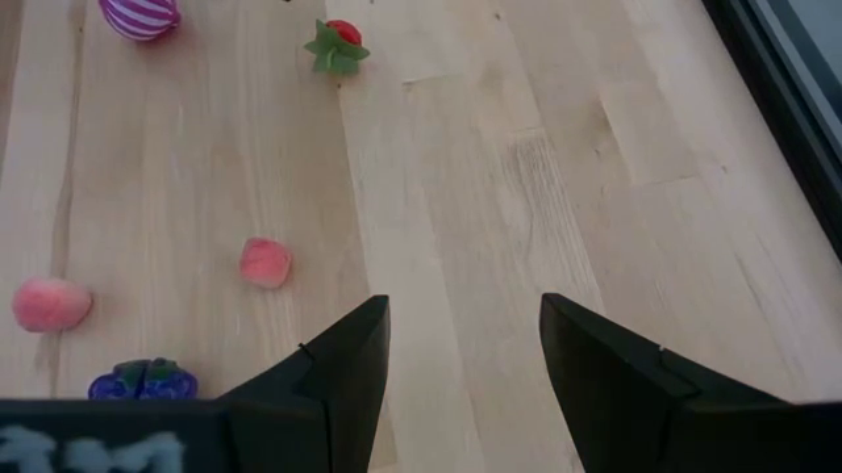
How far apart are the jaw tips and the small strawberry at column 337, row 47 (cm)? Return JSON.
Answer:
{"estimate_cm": 25.2}
